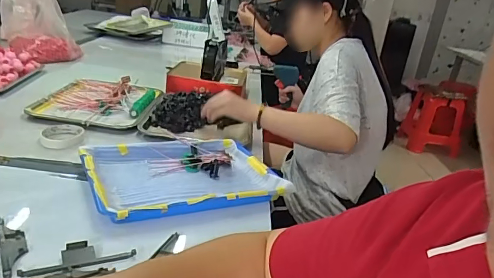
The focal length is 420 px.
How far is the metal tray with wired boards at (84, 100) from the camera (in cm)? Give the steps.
Edge pixels: (26, 106), (142, 119)
Physical size ≈ 30.2 cm
Size in pixels = √((142 - 26)² + (119 - 106)²) = 117 px
Distance from the camera = focal length × physical size / size in pixels = 420 × 30.2 / 117 = 108.4 cm
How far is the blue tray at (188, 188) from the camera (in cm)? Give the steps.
Edge pixels: (92, 196), (289, 183)
Physical size ≈ 36.3 cm
Size in pixels = √((289 - 92)² + (196 - 183)²) = 197 px
Distance from the camera = focal length × physical size / size in pixels = 420 × 36.3 / 197 = 77.4 cm
